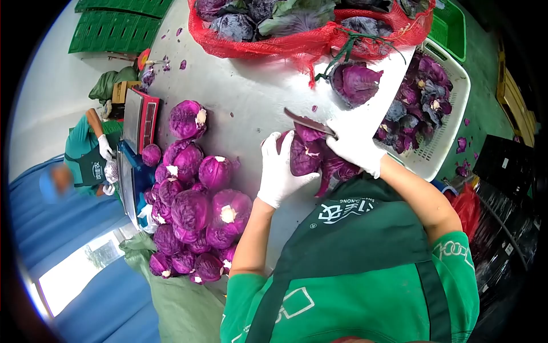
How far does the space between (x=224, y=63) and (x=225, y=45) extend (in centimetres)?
16.0

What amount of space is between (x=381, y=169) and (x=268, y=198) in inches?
8.81

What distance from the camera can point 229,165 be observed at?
51.0cm

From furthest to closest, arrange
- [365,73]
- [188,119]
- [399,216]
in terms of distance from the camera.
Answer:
[188,119] → [365,73] → [399,216]

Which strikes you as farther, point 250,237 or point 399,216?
point 250,237

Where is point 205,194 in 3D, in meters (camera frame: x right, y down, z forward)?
(-0.230, 0.067, 0.522)

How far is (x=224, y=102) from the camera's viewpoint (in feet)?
1.62

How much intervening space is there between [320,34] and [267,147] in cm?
26.8

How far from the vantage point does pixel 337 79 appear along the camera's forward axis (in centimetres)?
34.6

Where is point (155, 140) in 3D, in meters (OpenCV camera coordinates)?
(-0.573, -0.150, 0.660)

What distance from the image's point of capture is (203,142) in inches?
22.62

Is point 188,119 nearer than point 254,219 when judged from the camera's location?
No

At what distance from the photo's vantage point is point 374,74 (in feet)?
1.03

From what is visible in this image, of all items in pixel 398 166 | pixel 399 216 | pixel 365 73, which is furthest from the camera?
pixel 365 73

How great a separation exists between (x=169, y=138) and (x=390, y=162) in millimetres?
769

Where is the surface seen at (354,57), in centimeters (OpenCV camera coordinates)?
(18.6, -28.4, 33.4)

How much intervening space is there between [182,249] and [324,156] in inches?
22.70

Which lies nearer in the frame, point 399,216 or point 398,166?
point 399,216

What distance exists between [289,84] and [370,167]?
29.0cm

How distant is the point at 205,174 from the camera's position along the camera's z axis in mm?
471

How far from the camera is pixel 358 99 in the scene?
34.8 centimetres

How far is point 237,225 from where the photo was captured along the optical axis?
0.46 meters

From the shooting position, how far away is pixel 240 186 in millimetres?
547
